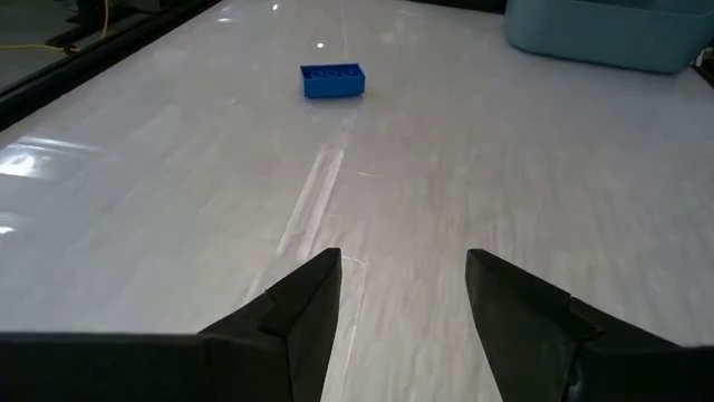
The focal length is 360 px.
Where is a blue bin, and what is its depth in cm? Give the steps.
Pixel: (330, 79)
Edges: (303, 82), (364, 79)
Apparent size = √((364 − 303)² + (82 − 79)²) = 61 px
Real size ≈ 6.4 cm
Depth = focal length × real size ÷ apparent size = 360 × 6.4 ÷ 61 = 37.8 cm
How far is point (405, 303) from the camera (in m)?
0.221
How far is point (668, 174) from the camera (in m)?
0.330
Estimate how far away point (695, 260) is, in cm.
26.0
